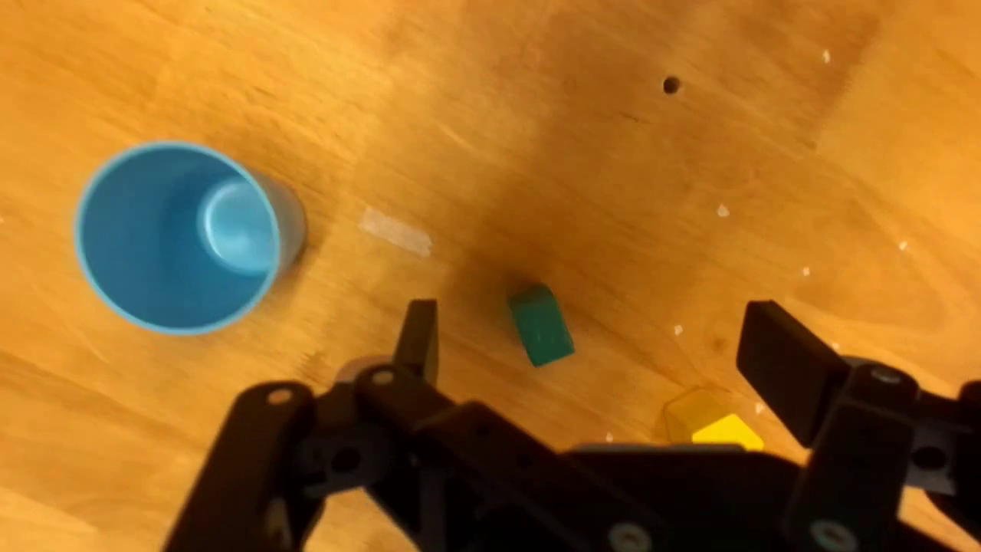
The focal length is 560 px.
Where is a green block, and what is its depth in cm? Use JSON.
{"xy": [542, 326], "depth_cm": 27.4}
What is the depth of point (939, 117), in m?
0.315
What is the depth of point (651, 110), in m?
0.299
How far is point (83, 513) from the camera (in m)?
0.309
